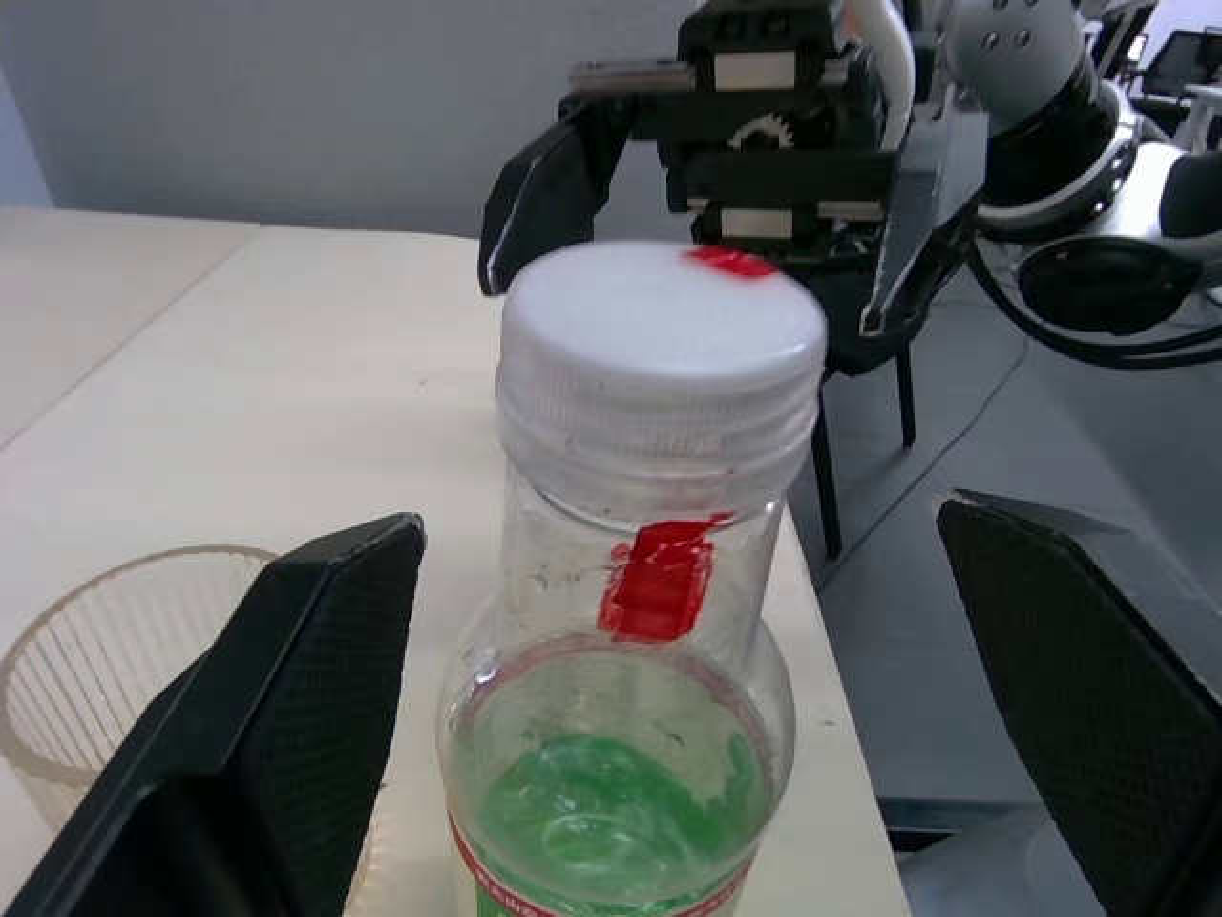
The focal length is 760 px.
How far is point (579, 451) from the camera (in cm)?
7.8
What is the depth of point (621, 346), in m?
0.075
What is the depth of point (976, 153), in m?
0.150
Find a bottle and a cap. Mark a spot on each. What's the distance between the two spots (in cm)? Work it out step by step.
Bottle: pixel (608, 342), depth: about 7.5 cm
Cap: pixel (659, 373), depth: about 7.2 cm
Gap in the image plane: about 0.6 cm
Depth gap = 7.5 - 7.2 = 0.3 cm
Total distance = sqrt(gap in the image plane^2 + depth gap^2) = sqrt(0.6^2 + 0.3^2) = 0.7 cm
